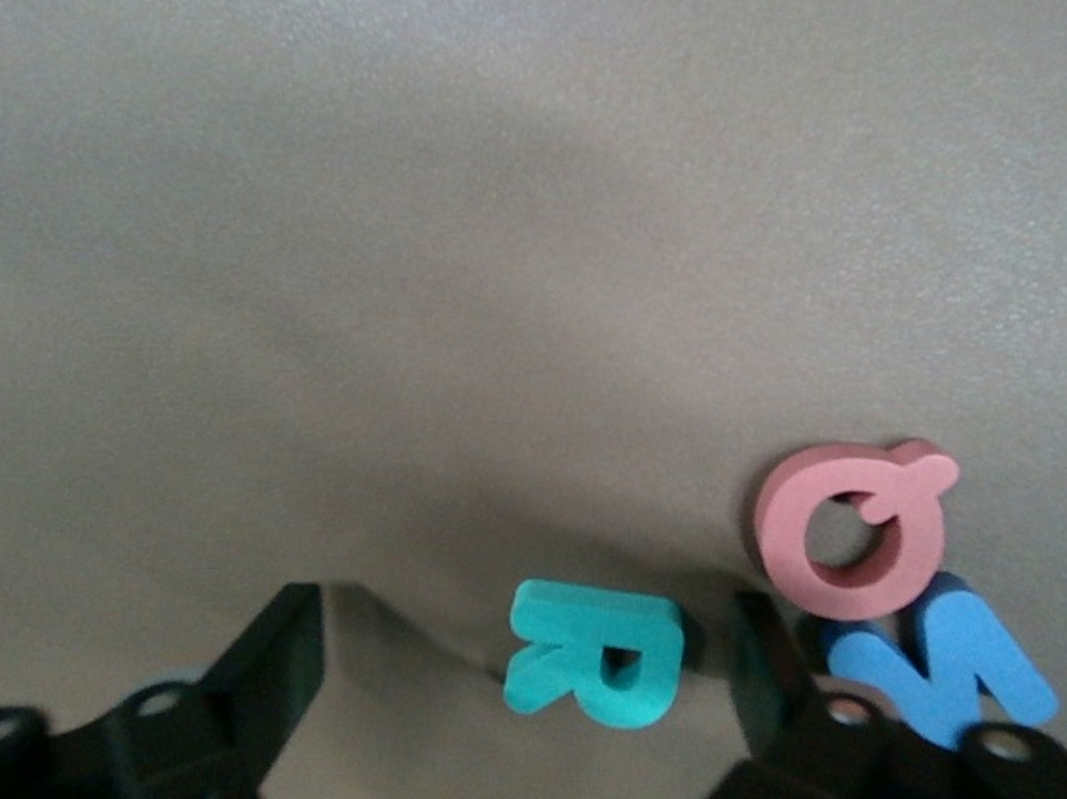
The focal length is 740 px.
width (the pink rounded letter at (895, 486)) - 3.3 centimeters
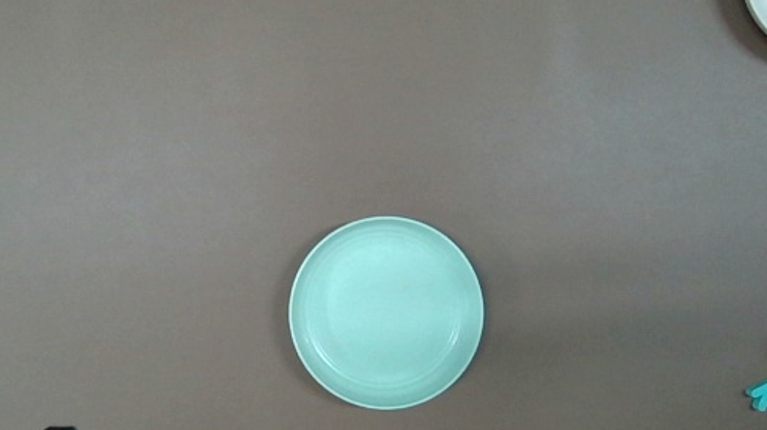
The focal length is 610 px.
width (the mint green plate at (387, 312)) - 19.9 centimeters
